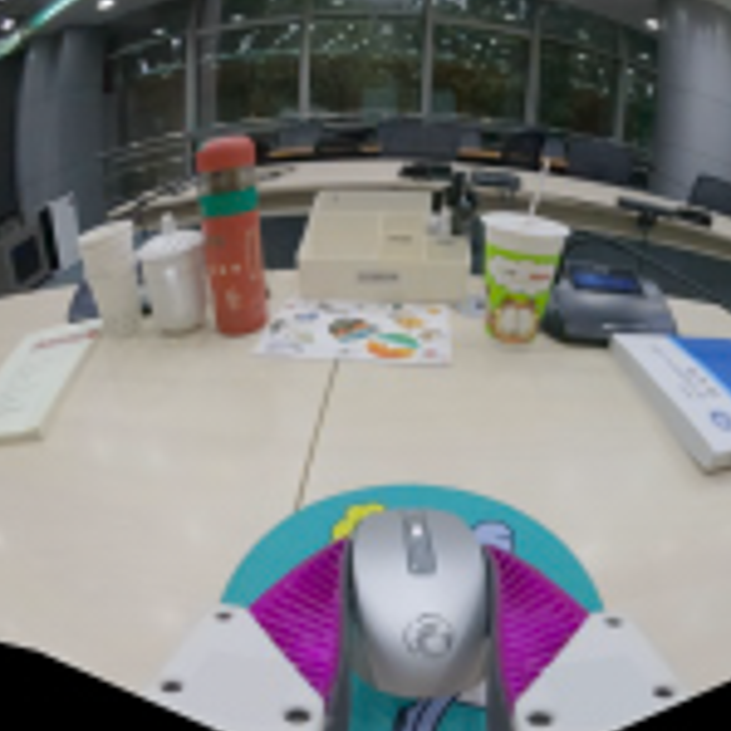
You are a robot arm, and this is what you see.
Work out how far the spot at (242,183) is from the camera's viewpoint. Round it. 16 inches.
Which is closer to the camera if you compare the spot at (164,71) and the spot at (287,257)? The spot at (287,257).
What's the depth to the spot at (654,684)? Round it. 2 inches.
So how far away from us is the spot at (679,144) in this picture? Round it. 104 inches.
